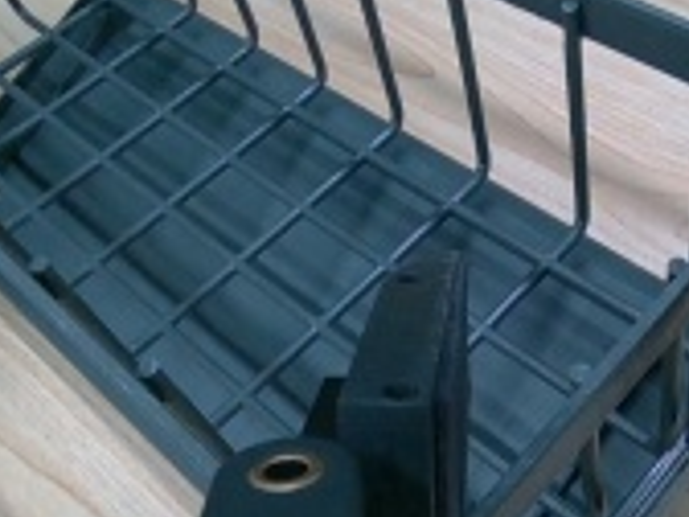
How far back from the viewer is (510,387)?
0.186 metres

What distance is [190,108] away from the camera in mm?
271

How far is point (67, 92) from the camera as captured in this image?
271 mm

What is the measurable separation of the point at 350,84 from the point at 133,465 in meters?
0.137

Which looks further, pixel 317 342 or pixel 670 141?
pixel 670 141

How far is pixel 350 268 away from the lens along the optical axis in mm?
217

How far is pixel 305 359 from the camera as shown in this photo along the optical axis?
0.204 meters

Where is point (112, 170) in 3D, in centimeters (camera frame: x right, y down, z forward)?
(-5.9, -2.3, 25.0)

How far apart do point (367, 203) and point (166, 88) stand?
3.30 inches

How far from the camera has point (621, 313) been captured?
0.186 meters

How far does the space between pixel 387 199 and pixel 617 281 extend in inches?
2.42

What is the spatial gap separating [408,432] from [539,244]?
149 millimetres

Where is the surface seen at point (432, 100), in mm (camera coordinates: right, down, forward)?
(28, -49, 280)

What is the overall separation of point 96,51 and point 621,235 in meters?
0.169

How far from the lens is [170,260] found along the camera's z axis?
0.773 feet

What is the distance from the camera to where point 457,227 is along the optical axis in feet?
0.715

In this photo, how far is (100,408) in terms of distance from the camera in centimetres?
24.3

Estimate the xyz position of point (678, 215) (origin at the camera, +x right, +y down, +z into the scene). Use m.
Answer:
(0.089, -0.012, 0.229)

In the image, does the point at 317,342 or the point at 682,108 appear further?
the point at 682,108

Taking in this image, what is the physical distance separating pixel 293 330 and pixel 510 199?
0.064m
